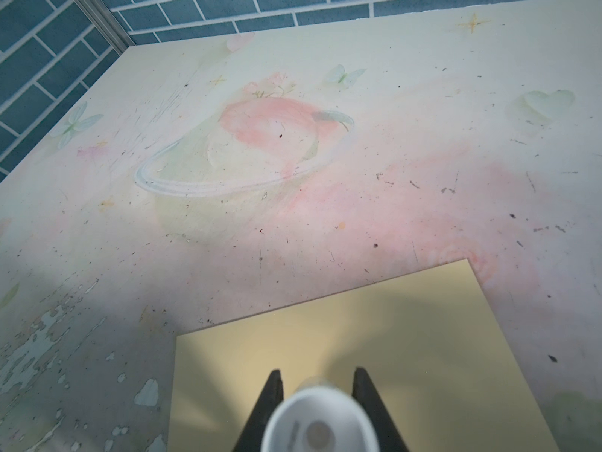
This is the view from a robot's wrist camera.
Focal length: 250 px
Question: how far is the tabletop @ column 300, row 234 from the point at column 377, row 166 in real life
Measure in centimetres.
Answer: Approximately 9 centimetres.

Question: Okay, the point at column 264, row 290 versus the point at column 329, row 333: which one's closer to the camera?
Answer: The point at column 329, row 333.

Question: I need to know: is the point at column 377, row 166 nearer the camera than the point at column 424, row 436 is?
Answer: No.

